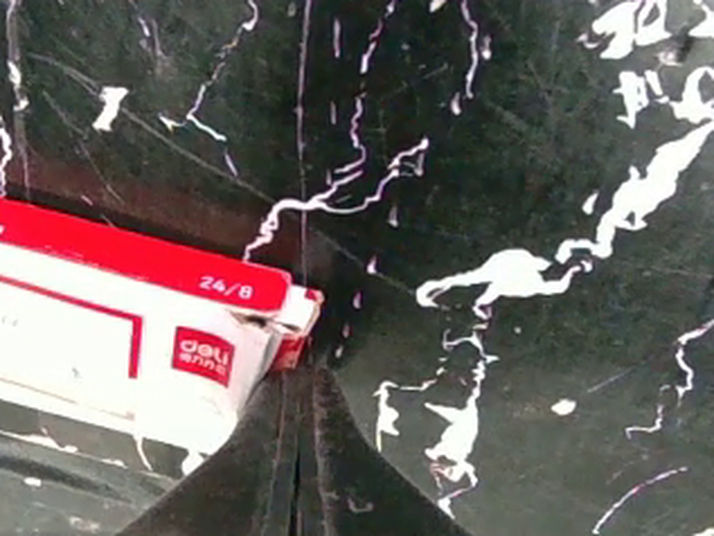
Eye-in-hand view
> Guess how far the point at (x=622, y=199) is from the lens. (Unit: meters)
0.120 meters.
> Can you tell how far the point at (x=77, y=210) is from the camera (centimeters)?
13.8 centimeters.
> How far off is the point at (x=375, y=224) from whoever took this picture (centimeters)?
13.0 centimeters.
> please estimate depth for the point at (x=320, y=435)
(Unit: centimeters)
11.0 centimeters.
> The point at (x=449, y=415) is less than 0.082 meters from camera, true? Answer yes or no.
No.
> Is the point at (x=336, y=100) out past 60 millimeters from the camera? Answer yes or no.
Yes.
